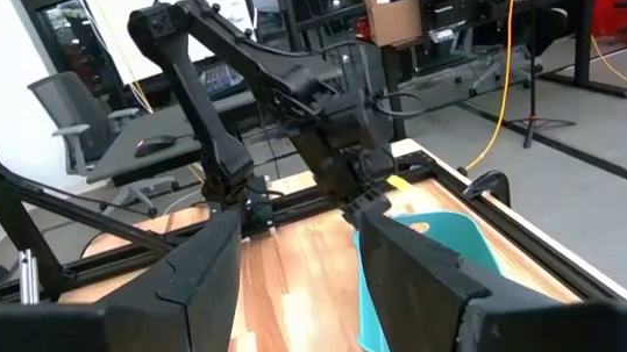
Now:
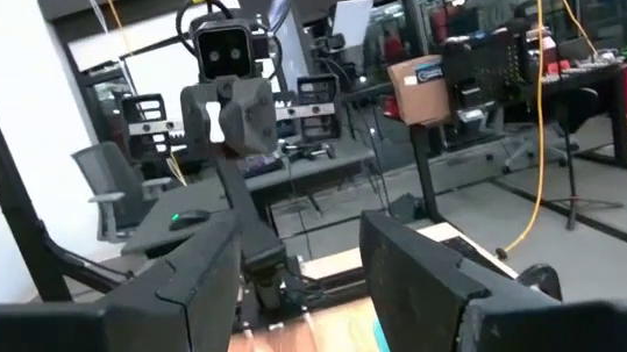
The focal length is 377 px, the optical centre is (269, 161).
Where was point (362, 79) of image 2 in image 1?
[335, 2]
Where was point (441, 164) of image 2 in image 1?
[411, 88]
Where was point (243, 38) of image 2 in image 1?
moved
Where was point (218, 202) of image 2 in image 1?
[183, 127]
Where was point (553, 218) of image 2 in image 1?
[512, 138]
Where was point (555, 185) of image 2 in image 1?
[517, 106]
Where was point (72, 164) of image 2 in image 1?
[30, 96]
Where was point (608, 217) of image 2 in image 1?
[561, 135]
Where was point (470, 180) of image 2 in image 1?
[438, 103]
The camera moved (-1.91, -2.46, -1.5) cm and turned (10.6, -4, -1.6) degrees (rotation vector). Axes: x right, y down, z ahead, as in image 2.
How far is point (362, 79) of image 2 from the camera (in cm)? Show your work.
Match in image 1: (335, 2)
Lens distortion: small
Without the rotation = (335, 2) rotated by (-10.6, 4, 1.6) degrees = (361, 79)
Shift in x = 361 − 362 = -1 px, too small to triangulate
Depth by eye ≈ 347.2 cm
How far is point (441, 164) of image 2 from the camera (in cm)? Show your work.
Match in image 1: (411, 88)
Lens distortion: small
Without the rotation = (411, 88) rotated by (-10.6, 4, 1.6) degrees = (440, 162)
Shift in y = 162 − 164 = -2 px, too small to triangulate
Depth by eye ≈ 353.8 cm
